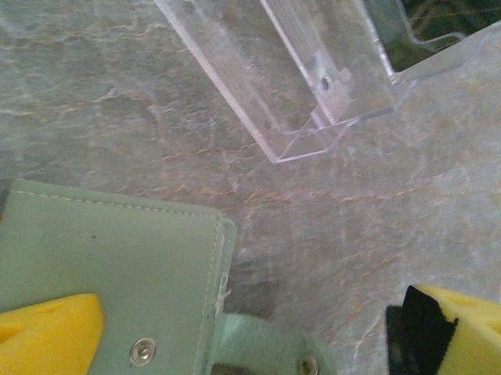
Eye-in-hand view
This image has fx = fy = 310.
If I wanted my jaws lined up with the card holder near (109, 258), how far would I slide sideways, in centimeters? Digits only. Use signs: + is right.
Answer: -4.4
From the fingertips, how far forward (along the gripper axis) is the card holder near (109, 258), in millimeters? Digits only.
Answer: 7
